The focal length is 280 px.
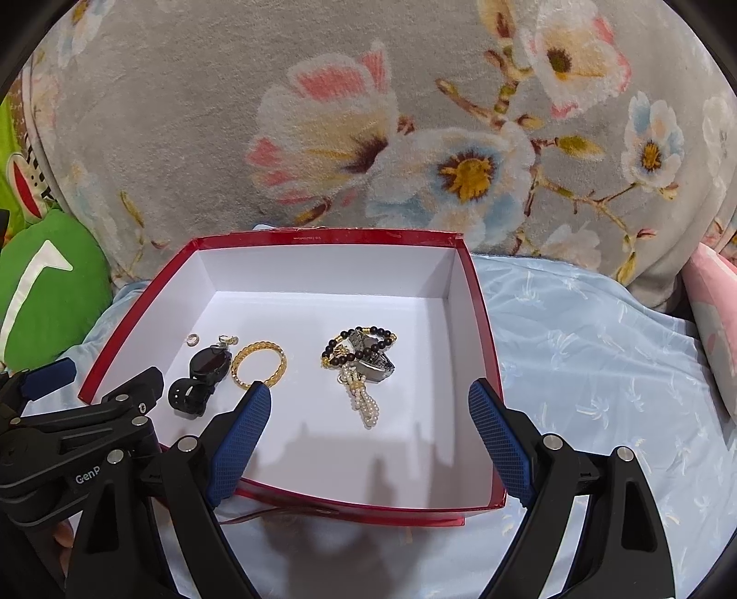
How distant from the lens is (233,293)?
36.1 cm

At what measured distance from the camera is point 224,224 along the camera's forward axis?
354 millimetres

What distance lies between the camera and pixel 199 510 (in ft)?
0.15

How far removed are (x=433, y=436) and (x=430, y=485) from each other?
43 millimetres

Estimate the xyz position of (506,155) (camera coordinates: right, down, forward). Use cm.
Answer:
(16.0, -18.0, 27.1)

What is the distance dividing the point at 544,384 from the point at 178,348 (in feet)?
1.39

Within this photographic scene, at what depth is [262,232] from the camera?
0.29 metres

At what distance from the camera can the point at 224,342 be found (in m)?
0.29

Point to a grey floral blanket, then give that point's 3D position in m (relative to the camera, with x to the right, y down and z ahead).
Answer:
[369, 115], at (-0.001, -0.202, 0.249)

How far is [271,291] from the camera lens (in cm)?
35.5

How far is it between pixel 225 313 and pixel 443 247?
0.903ft

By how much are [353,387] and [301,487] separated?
9.8cm

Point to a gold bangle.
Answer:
(259, 364)

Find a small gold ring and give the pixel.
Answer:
(192, 340)

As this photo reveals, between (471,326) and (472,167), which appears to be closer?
(471,326)

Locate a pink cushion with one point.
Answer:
[714,323]

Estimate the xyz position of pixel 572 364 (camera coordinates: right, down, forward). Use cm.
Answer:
(23.7, 6.5, 26.9)

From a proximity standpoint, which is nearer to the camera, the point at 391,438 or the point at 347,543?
the point at 347,543

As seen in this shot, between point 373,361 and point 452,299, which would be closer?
point 373,361

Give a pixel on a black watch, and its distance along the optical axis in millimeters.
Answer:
[203,376], 243 millimeters

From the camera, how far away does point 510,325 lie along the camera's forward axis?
0.984ft

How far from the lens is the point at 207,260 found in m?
0.33

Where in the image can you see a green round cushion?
(42, 286)
